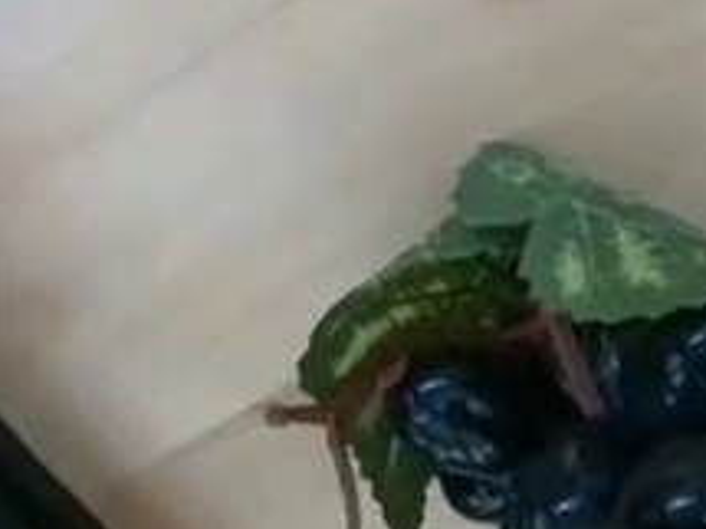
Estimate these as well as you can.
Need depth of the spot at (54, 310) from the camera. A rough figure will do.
17 cm
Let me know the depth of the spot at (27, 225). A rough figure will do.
16 cm
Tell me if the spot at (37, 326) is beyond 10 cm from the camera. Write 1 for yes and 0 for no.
1
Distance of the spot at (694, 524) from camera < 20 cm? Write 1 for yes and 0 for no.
1
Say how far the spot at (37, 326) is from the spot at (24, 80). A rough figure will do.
4 cm
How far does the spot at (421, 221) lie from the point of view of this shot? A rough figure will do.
15 cm
